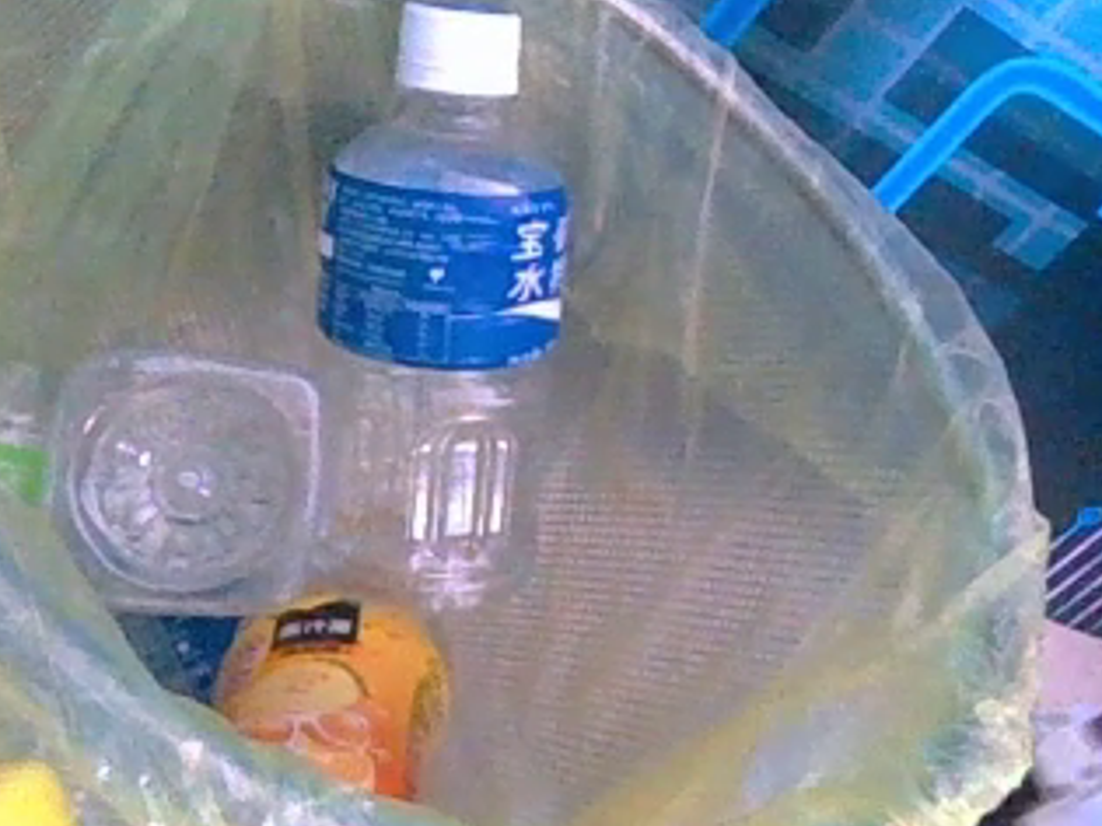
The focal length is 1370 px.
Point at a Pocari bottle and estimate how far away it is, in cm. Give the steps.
Position in the image: (442, 218)
Endpoints: (410, 594), (468, 12)
Size in pixels = sqrt((468 - 410)^2 + (594 - 12)^2) = 585 px
Physical size ≈ 15.5 cm
Depth = focal length * physical size / size in pixels = 1370 * 15.5 / 585 = 36.3 cm
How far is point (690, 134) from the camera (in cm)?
37.6
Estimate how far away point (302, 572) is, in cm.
30.8
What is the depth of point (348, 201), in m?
0.339
